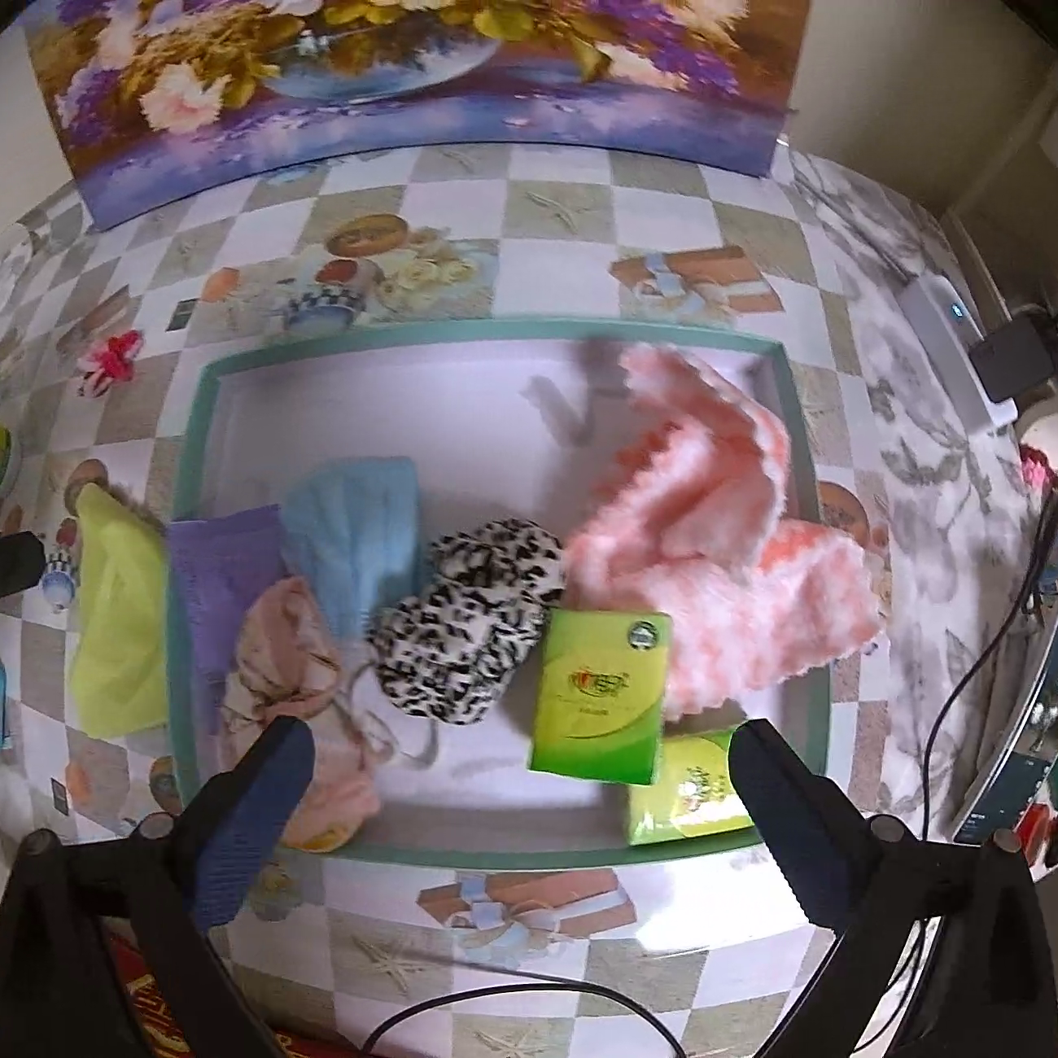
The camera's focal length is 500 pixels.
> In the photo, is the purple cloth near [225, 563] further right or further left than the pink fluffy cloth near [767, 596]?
left
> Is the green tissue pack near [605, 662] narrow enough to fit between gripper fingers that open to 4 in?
Yes.
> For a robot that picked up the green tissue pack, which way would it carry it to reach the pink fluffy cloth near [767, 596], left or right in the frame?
right
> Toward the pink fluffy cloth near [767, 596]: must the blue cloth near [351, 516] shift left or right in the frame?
right
